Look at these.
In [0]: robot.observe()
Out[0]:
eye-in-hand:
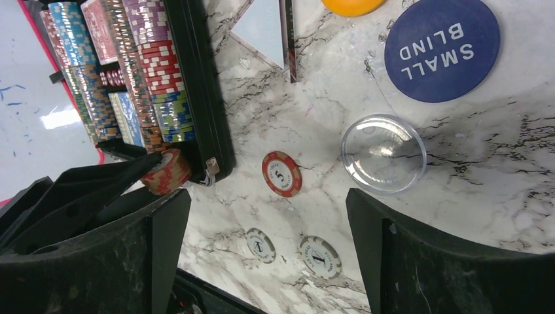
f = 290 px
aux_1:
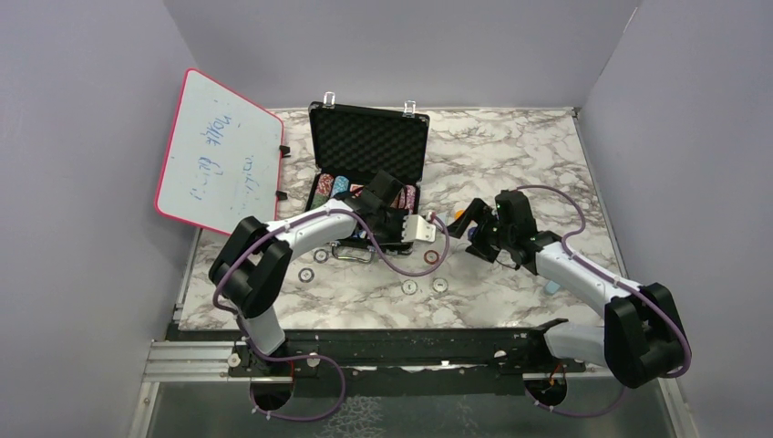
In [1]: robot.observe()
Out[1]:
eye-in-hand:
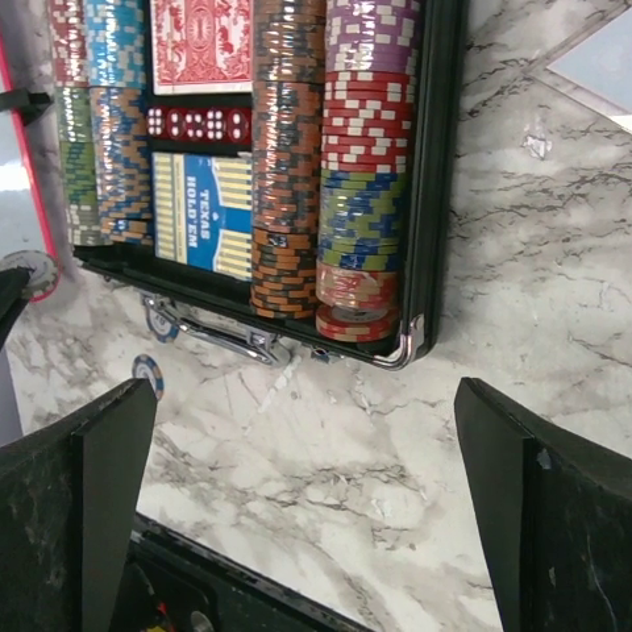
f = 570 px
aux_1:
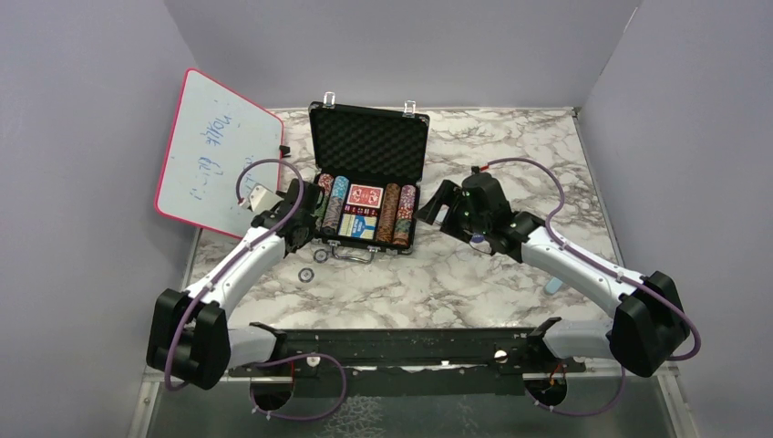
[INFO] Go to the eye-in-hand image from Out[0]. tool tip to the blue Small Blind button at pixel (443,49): 11 cm.
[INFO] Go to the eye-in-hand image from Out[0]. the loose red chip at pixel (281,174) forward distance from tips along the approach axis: 6 cm.
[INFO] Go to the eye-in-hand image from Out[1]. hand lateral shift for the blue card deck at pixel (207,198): Left 6 cm.
